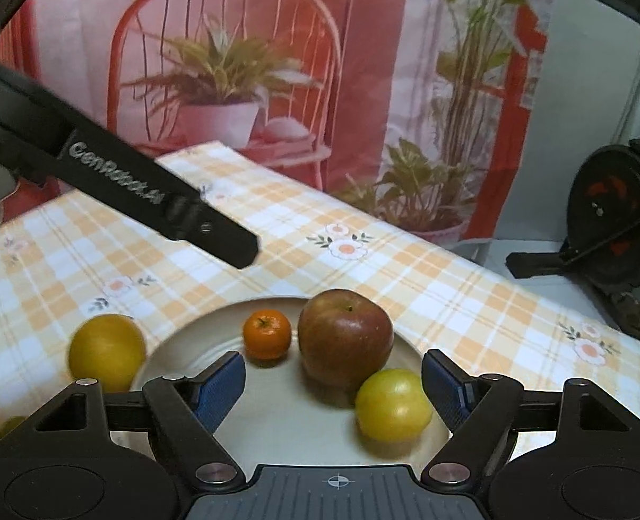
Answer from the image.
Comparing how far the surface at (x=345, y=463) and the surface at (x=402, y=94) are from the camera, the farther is the surface at (x=402, y=94).
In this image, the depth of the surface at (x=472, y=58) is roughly 70.2 centimeters.
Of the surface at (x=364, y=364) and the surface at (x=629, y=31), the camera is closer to the surface at (x=364, y=364).
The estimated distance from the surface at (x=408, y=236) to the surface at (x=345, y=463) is 28.5 centimeters.
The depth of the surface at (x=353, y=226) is 44.8 centimeters.
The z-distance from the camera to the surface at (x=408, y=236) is 44.2 centimeters.
